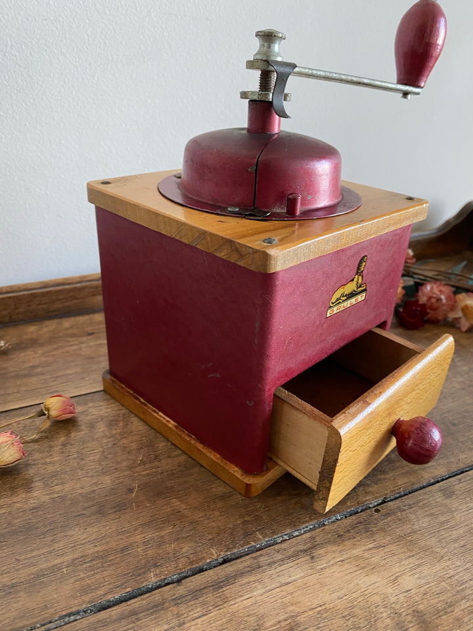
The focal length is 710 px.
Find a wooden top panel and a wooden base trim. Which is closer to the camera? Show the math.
Wooden top panel: at (253, 233), depth ~ 34.1 cm
Wooden base trim: at (193, 444), depth ~ 39.6 cm
Depths: 34.1 < 39.6
Closer to the camera: wooden top panel
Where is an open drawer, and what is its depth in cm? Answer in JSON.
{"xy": [353, 409], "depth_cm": 34.7}
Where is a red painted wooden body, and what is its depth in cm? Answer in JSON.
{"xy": [230, 327], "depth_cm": 35.3}
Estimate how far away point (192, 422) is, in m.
0.398
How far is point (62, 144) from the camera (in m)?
0.495
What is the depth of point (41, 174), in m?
0.495
